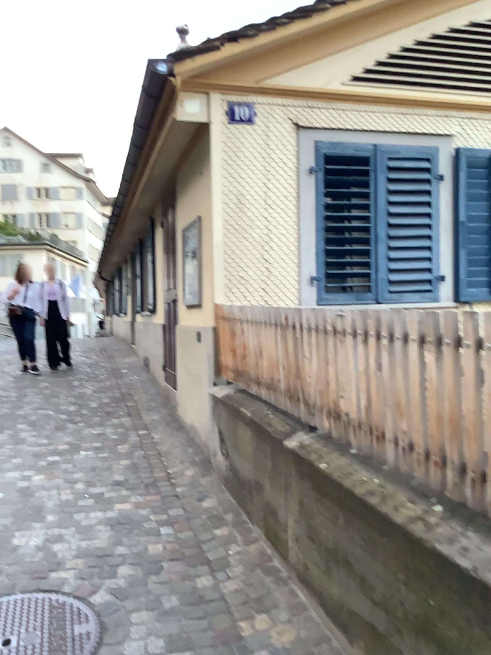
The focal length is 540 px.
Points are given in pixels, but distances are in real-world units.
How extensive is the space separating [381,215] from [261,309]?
1.92 m

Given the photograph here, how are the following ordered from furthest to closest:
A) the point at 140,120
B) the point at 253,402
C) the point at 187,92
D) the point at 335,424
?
the point at 140,120
the point at 187,92
the point at 253,402
the point at 335,424

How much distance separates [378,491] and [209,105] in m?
3.21

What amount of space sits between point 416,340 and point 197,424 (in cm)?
314

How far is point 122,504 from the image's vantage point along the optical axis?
3387 mm

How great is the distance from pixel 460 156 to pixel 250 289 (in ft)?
6.85

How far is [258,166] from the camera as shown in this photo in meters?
4.16

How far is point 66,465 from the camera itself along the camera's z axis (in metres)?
4.05

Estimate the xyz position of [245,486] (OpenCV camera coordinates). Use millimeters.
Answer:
(6, 979, 3201)

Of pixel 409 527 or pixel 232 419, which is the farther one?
pixel 232 419

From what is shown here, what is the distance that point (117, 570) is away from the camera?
262cm

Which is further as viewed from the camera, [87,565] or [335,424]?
[87,565]

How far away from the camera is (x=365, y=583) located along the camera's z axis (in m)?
1.87

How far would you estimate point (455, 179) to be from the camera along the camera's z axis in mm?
4469

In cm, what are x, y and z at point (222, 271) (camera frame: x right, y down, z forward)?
(-17, -37, 407)

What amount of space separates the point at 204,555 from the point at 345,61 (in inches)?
145

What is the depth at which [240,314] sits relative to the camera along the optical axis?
10.5 feet

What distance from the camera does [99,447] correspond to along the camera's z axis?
14.7ft

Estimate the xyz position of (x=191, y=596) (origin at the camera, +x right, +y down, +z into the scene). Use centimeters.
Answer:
(-24, 124, 243)

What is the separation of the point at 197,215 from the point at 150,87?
1.01 m

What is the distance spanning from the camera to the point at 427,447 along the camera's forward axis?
5.50 feet

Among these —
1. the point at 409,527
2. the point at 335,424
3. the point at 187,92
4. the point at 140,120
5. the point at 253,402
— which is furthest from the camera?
the point at 140,120

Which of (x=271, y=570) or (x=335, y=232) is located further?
(x=335, y=232)
